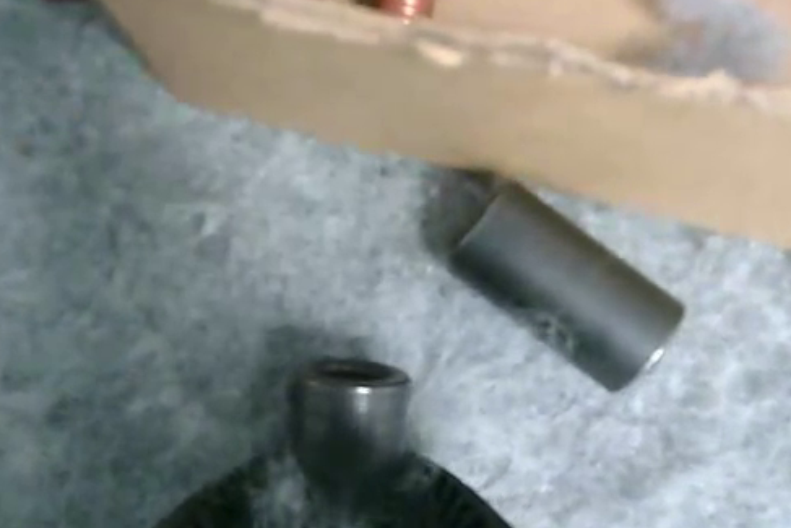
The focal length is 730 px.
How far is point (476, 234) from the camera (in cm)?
11.3
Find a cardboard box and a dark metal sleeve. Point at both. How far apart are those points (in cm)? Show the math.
Cardboard box: at (544, 121), depth ≈ 9.9 cm
Dark metal sleeve: at (580, 296), depth ≈ 11.2 cm
Offset in the image plane ≈ 2.4 cm
Depth offset = 11.2 - 9.9 = 1.3 cm
Straight-line distance = √(offset in the image plane² + depth offset²) = √(2.4² + 1.3²) = 2.7 cm
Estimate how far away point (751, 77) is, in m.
0.126
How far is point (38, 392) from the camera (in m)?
0.121
